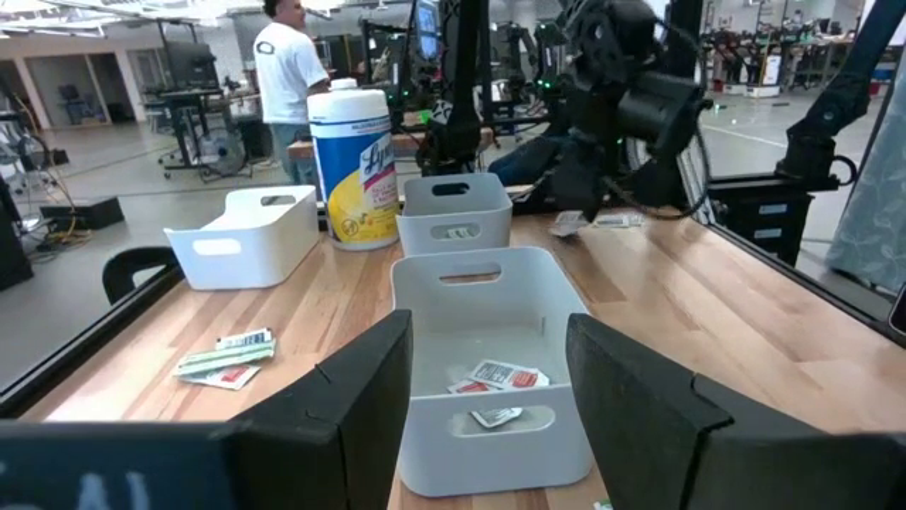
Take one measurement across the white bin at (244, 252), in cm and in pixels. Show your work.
Actual span ≈ 20.9 cm
Edges: (171, 245), (318, 232)
Apparent span = √((318 - 171)² + (245 - 232)²) = 148 px
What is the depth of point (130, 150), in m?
4.893
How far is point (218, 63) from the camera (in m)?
4.436
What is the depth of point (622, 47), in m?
0.447
